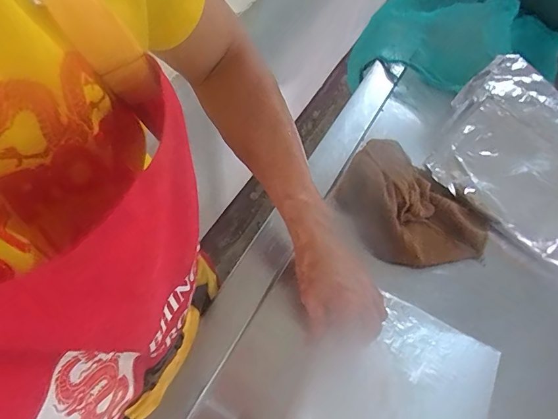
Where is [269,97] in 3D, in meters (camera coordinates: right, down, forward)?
(-0.010, -0.116, 0.416)

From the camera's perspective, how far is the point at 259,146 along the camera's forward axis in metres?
0.438

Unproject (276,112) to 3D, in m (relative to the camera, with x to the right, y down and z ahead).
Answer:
(-0.003, -0.101, 0.422)

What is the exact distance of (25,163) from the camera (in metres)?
0.183

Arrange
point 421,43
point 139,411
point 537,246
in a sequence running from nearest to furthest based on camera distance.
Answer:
point 139,411
point 537,246
point 421,43

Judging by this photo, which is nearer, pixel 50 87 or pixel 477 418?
pixel 50 87

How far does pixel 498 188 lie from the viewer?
58.7cm

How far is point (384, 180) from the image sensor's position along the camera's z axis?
572mm

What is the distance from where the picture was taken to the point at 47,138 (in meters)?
0.186

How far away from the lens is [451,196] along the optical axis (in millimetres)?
604

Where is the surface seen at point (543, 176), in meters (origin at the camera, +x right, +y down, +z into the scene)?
(0.385, -0.048, 0.583)

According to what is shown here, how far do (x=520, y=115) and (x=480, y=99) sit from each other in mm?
68

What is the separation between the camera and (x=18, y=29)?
0.159m

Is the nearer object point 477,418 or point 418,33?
point 477,418

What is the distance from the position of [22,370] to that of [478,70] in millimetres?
707

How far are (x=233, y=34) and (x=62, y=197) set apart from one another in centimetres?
25.2

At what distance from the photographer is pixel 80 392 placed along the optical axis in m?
0.256

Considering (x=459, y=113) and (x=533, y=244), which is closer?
(x=533, y=244)

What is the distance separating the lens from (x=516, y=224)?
575 mm

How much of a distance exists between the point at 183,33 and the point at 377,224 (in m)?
0.371

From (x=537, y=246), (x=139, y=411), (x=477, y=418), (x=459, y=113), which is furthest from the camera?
(x=459, y=113)

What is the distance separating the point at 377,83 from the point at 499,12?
23.8 centimetres
